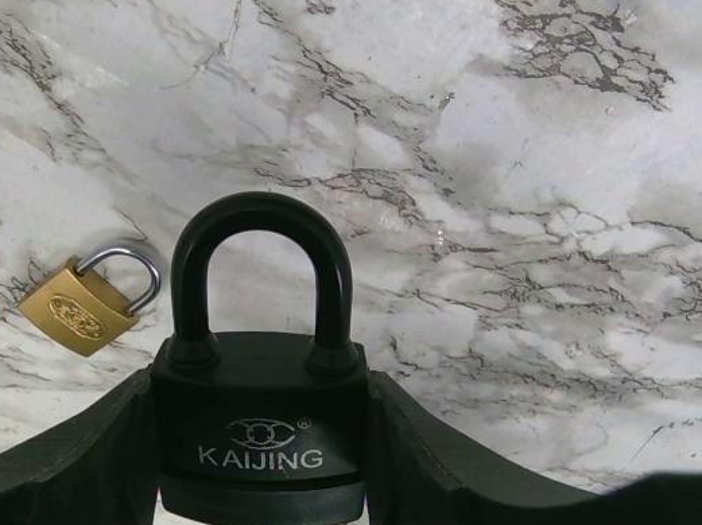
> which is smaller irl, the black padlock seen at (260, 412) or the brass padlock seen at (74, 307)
the brass padlock
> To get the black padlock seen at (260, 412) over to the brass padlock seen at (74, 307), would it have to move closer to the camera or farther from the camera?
farther
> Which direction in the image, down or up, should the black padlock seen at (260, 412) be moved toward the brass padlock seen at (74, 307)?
up
